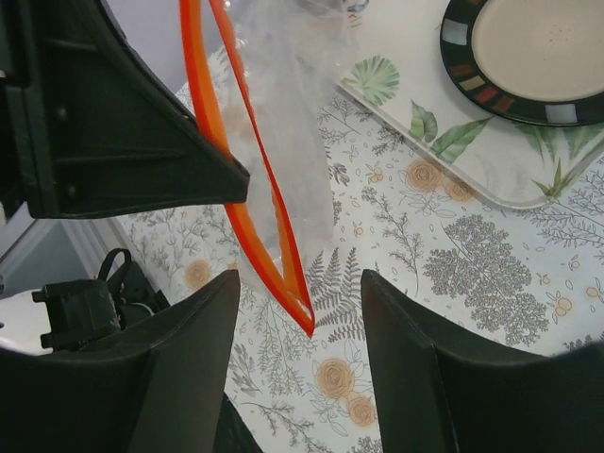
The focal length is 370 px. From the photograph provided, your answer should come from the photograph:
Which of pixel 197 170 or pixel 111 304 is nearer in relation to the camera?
pixel 197 170

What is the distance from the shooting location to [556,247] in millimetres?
342

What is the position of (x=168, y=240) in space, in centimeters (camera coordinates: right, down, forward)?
(-18.5, 1.3, 51.2)

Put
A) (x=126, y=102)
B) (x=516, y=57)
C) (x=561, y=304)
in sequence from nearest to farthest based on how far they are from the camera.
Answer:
1. (x=126, y=102)
2. (x=561, y=304)
3. (x=516, y=57)

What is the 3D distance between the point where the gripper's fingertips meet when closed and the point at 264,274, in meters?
0.049

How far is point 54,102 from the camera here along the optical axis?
0.126 m

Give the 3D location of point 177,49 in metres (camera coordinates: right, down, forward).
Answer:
(-0.192, -0.280, 0.568)

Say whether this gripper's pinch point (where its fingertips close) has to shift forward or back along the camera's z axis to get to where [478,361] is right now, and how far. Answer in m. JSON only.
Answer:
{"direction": "back", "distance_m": 0.093}

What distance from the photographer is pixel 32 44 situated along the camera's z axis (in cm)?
11.3

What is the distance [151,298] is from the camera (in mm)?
491

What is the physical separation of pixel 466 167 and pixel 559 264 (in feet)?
0.413

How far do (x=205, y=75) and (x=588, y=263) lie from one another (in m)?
0.359

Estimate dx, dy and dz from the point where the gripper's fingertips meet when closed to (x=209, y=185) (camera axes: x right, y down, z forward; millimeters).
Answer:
(-41, -40, 18)

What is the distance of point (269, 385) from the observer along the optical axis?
412 mm

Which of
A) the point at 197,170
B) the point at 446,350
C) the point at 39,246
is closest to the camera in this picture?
the point at 446,350

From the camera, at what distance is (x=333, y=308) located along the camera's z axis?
0.406 m

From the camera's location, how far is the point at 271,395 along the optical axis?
0.408m

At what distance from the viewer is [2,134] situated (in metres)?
0.126

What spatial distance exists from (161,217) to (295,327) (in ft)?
0.842

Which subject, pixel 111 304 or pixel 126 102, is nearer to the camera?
pixel 126 102

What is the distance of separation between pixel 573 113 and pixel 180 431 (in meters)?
0.406

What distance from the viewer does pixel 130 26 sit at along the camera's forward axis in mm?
508

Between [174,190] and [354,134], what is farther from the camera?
[354,134]

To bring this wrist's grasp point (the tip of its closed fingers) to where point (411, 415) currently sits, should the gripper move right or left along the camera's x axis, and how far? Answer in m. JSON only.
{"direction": "right", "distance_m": 0.025}

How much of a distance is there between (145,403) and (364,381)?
0.350 m

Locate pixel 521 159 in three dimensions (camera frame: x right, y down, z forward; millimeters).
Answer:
(218, -70, 366)

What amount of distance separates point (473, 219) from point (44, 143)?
1.186 feet
